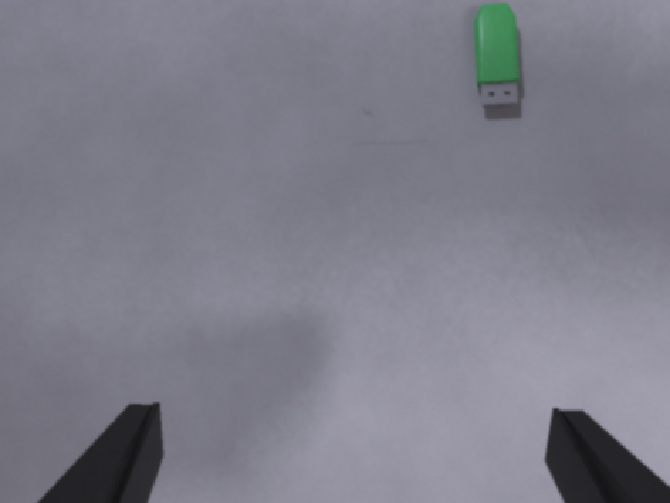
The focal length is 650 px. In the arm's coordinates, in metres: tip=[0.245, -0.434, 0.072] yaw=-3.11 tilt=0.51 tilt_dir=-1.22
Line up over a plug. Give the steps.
Plug: pixel (497, 54)
Going straight down, the gripper lands at: (385, 388)
Error right in the picture ≈ 0.045 m
Error up in the picture ≈ 0.135 m
Picture right, in the arm's axes = (cos(yaw), sin(yaw)) = (cos(-3.11), sin(-3.11)) = (-1.000, -0.032)
Picture up, in the arm's axes = (-sin(yaw), cos(yaw)) = (0.032, -1.000)
Move = error right * picture right + error up * picture up = 0.045 * (-1.000, -0.032) + 0.135 * (0.032, -1.000) = (-0.041, -0.136) m
Goal = tip + move = (0.245, -0.434) + (-0.041, -0.136) = (0.204, -0.570) m
Length of the move = sqrt((-0.041)^2 + (-0.136)^2) = 0.142 m
Lined up before moving (within 0.02 m)? 0.142 >= 0.02, so no
